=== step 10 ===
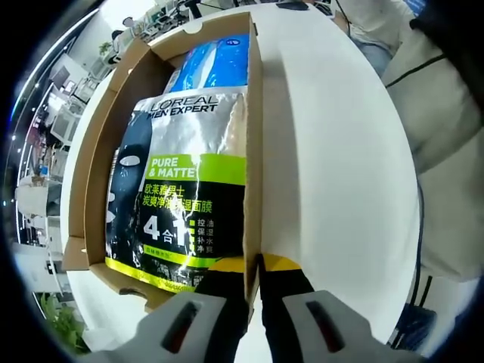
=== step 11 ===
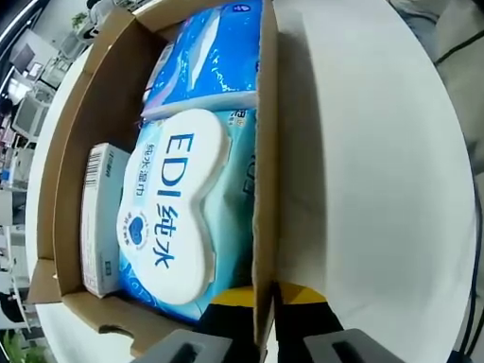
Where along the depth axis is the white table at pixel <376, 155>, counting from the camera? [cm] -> The white table at pixel <376, 155> lies at roughly 12.7 cm from the camera.
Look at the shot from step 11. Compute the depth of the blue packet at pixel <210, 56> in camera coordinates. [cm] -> Measured from the camera, the blue packet at pixel <210, 56> is 12.5 cm away.
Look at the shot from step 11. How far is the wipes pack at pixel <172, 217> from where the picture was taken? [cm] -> Along the camera's viewing axis, the wipes pack at pixel <172, 217> is 9.7 cm out.
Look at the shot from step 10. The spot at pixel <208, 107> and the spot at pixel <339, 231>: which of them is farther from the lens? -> Of the spot at pixel <208, 107> and the spot at pixel <339, 231>, the more distant from the viewpoint is the spot at pixel <339, 231>.
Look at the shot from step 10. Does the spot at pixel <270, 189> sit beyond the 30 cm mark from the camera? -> no
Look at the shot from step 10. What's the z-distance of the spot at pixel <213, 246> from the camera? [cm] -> The z-distance from the camera to the spot at pixel <213, 246> is 8.8 cm.
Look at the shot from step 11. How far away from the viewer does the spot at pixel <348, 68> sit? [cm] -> The distance between the lens and the spot at pixel <348, 68> is 15.0 cm.
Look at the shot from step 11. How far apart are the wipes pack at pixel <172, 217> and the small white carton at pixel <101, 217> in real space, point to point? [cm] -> The wipes pack at pixel <172, 217> and the small white carton at pixel <101, 217> are 7.2 cm apart.
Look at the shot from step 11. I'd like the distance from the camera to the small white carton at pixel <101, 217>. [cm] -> The small white carton at pixel <101, 217> is at a depth of 11.9 cm.
